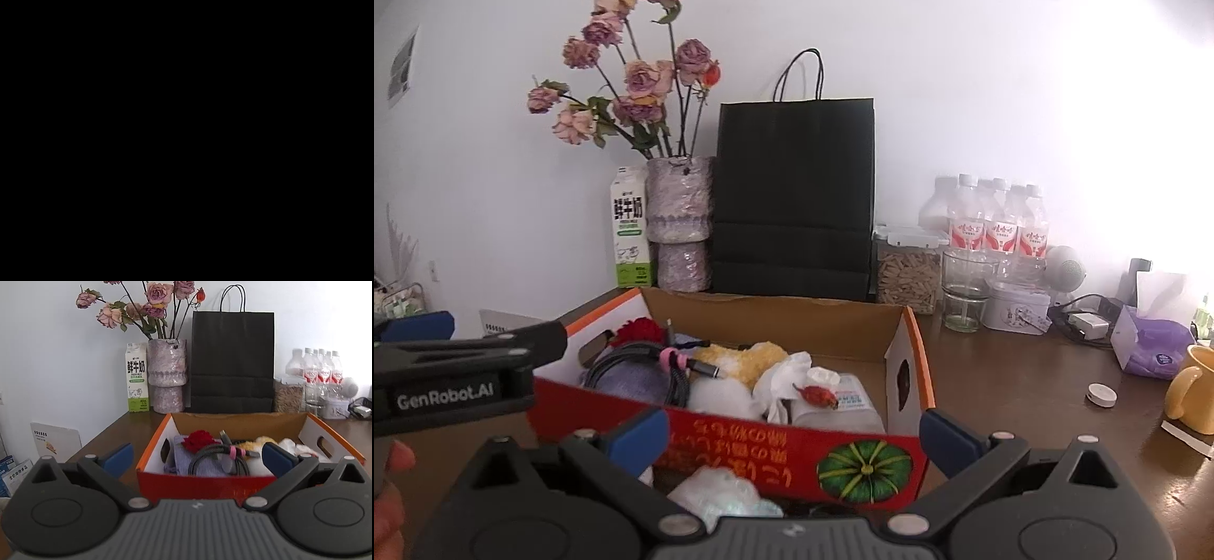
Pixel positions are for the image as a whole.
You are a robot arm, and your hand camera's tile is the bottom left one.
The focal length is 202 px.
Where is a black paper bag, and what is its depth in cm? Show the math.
Pixel: (231, 362)
Edge pixels: (191, 348), (273, 349)
Size in the image = sqrt((273 - 191)^2 + (349 - 348)^2) = 82 px
Real size ≈ 25.1 cm
Distance = focal length * real size / size in the image = 202 * 25.1 / 82 = 61.8 cm
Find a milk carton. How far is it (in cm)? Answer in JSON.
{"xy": [137, 378], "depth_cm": 65.8}
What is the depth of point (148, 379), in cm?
64.7
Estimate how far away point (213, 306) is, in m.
0.666
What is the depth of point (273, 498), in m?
0.061
